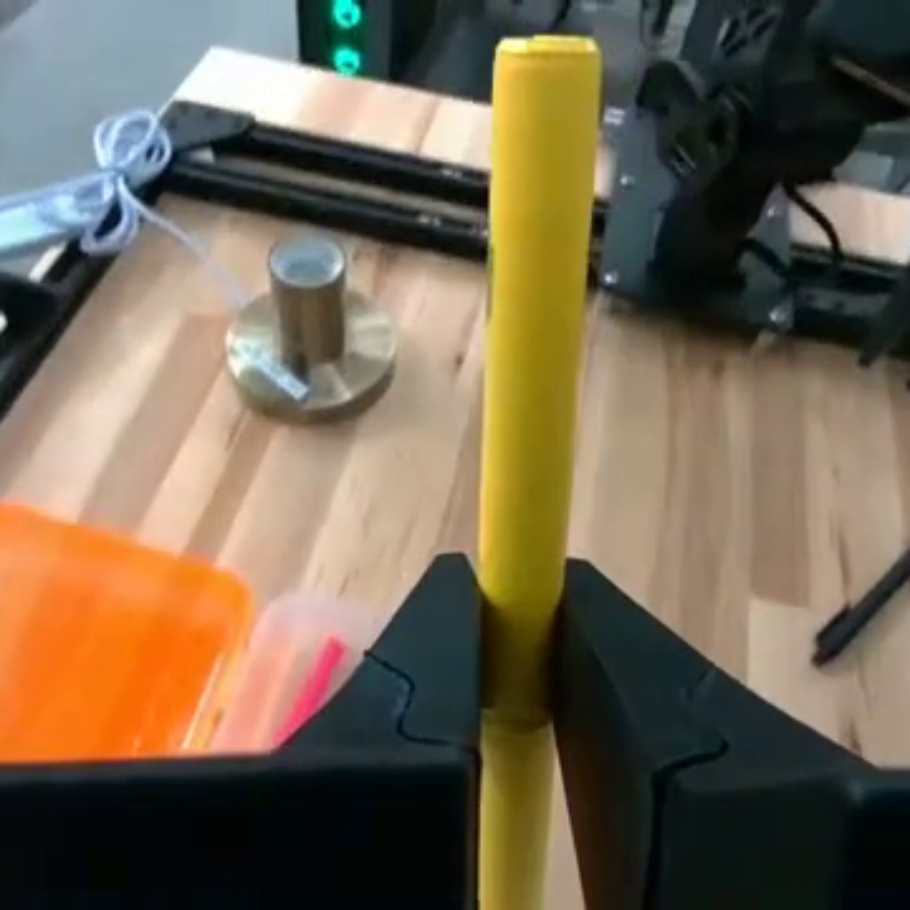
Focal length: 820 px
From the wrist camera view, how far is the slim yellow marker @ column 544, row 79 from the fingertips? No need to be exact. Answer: Measured from the fingertips, the slim yellow marker @ column 544, row 79 is 7 centimetres away.
